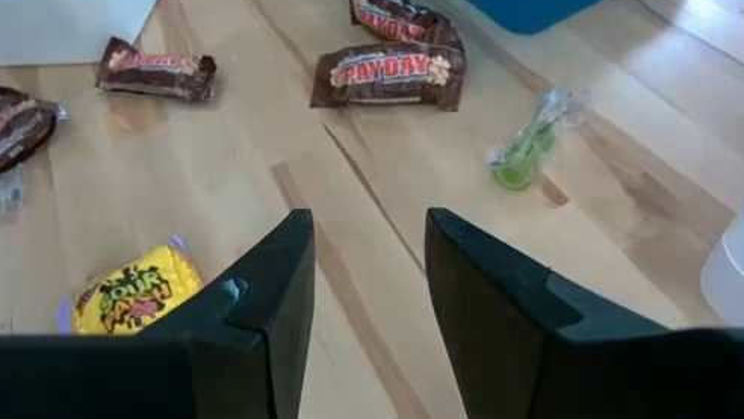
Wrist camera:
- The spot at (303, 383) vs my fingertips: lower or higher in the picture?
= lower
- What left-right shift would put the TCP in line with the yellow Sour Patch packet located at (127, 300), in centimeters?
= 11.6 to the left
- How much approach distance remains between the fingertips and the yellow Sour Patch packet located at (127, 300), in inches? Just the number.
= 4.3
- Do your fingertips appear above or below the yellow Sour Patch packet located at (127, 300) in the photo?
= above
